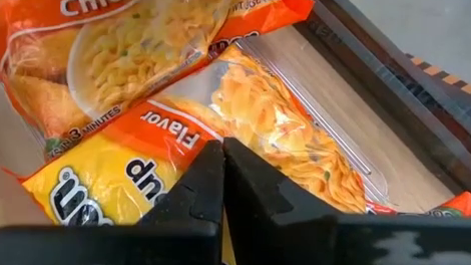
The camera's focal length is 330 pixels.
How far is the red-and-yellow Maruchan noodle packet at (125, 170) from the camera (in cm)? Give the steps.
Physical size: about 6.3 cm
Edges: (52, 219), (199, 121)
Apparent size = sqrt((199 - 52)^2 + (219 - 121)^2) = 177 px
Distance = focal length * physical size / apparent size = 330 * 6.3 / 177 = 11.7 cm
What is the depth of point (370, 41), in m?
0.174
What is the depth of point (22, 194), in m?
0.149
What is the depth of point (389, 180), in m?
0.157
